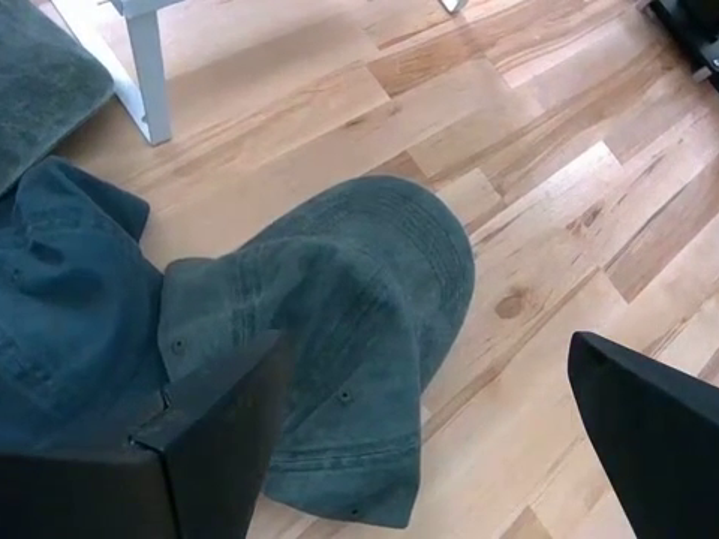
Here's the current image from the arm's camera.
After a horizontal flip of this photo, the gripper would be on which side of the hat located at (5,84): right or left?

left

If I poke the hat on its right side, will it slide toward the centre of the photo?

no

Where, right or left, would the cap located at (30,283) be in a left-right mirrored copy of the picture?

right

